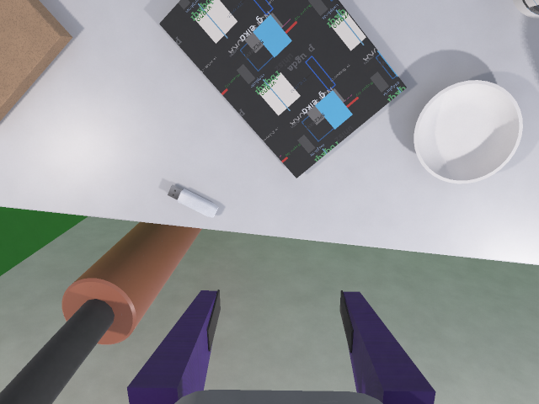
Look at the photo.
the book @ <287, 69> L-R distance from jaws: Right by 0.6 centimeters.
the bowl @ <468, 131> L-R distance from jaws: Right by 17.5 centimeters.
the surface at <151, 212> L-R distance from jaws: Left by 14.0 centimeters.
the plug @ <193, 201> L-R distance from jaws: Left by 9.0 centimeters.
